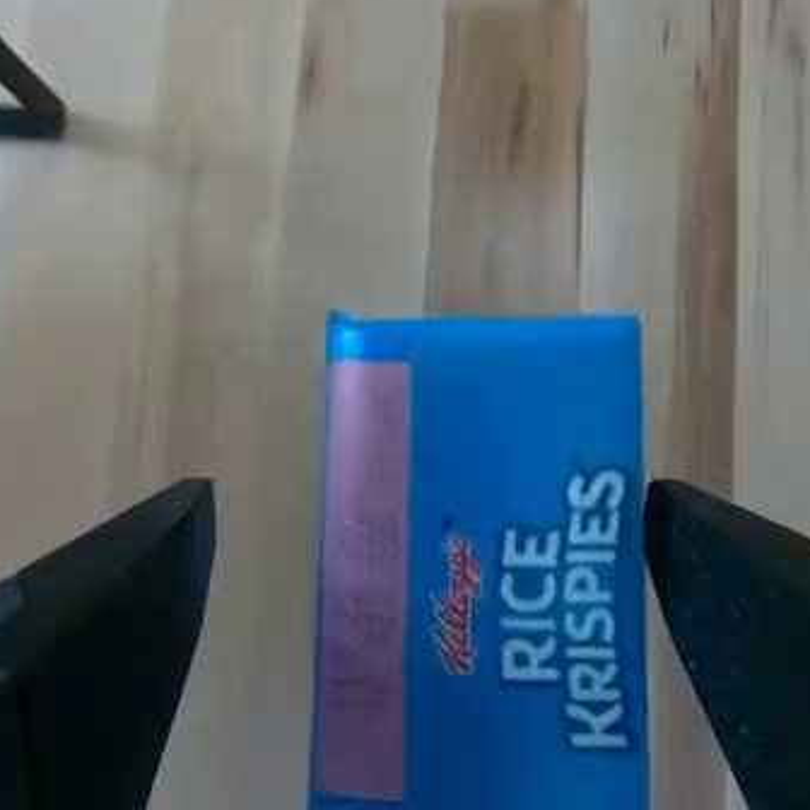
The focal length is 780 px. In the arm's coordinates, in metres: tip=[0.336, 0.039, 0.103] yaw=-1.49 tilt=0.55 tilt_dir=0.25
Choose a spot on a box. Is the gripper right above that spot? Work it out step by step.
Box: at (478, 601)
Going straight down, the gripper lands at: (441, 519)
Offset right in the picture ~ 0.004 m
Offset up in the picture ~ -0.010 m
Picture right, in the arm's axes = (cos(yaw), sin(yaw)) = (cos(-1.49), sin(-1.49)) = (0.081, -0.997)
Picture up, in the arm's axes = (-sin(yaw), cos(yaw)) = (0.997, 0.081)
Move = offset right * picture right + offset up * picture up = 0.004 * (0.081, -0.997) + (-0.010) * (0.997, 0.081) = (-0.010, -0.005) m
Target = tip + move = (0.336, 0.039) + (-0.010, -0.005) = (0.326, 0.034) m
Distance to move = sqrt((-0.010)**2 + (-0.005)**2) = 0.011 m
Lined up (within 0.02 m)? 0.011 < 0.02, so yes
